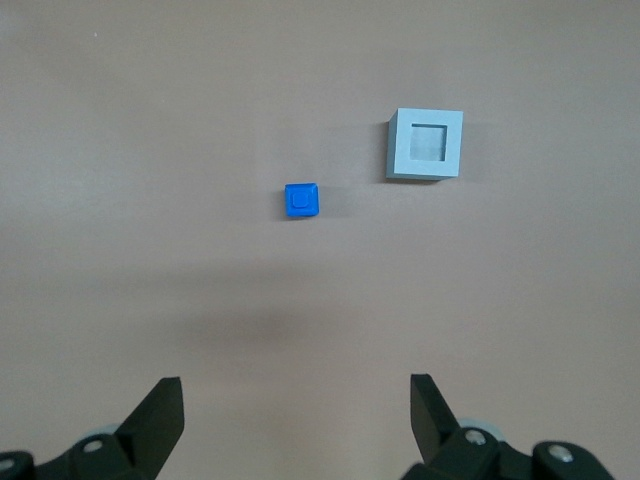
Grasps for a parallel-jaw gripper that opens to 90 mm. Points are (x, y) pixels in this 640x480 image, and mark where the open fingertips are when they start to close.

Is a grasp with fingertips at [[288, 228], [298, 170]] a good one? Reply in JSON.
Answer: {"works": true}

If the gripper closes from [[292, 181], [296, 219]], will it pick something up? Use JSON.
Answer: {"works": true}

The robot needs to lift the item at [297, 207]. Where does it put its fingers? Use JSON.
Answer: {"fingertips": [[280, 200], [325, 200]]}

